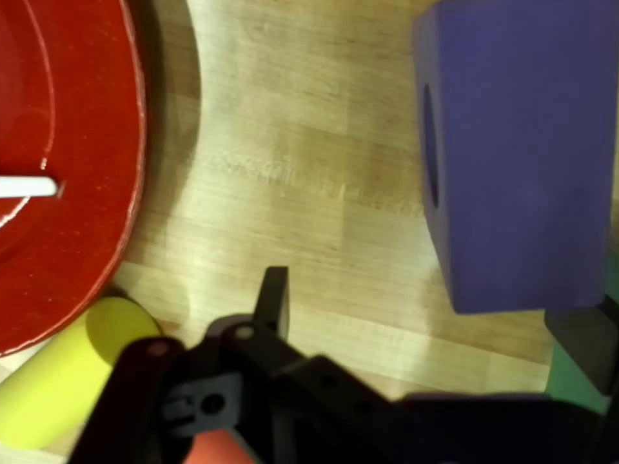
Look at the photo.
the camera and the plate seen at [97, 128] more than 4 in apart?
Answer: yes
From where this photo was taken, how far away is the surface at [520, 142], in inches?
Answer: about 4.1 in
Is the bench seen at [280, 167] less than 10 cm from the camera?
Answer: no
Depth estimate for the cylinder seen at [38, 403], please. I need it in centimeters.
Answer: about 20.7 cm
